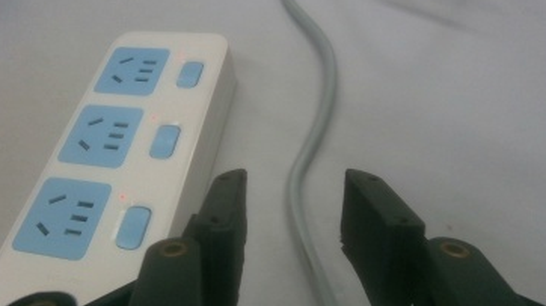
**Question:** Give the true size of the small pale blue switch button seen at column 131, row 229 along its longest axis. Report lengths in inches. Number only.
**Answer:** 0.7

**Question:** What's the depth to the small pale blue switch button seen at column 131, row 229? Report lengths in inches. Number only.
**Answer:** 5.3

